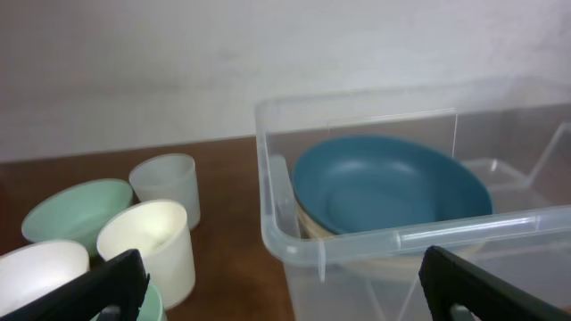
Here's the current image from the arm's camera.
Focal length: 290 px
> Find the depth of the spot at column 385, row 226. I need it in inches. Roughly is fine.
12
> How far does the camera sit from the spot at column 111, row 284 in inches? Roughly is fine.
3
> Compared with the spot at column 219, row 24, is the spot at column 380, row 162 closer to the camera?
Yes
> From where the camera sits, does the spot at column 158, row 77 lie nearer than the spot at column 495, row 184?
No
